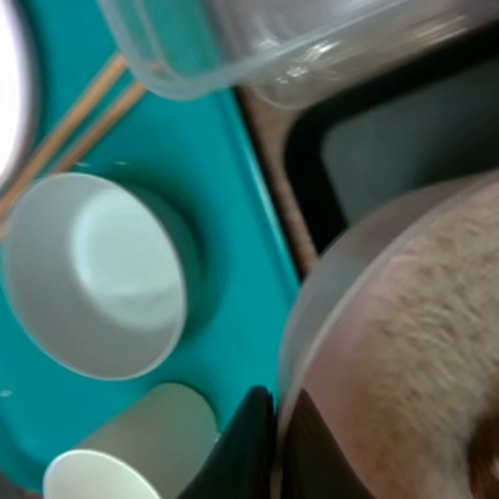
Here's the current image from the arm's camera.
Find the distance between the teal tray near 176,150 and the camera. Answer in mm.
262
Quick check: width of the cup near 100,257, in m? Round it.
0.12
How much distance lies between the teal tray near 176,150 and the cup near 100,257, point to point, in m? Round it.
0.09
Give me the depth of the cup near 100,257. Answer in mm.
293
